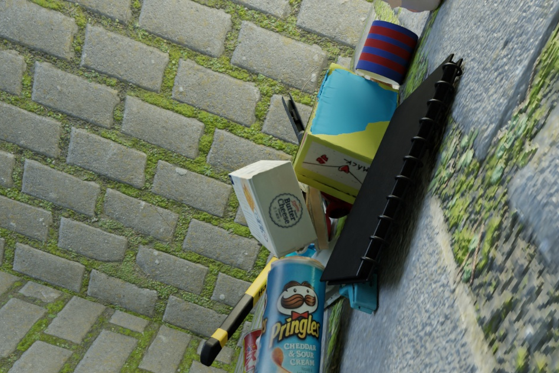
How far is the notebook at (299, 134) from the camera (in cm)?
103.5
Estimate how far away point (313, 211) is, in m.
0.787
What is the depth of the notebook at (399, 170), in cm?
55.9
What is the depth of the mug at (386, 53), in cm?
85.2
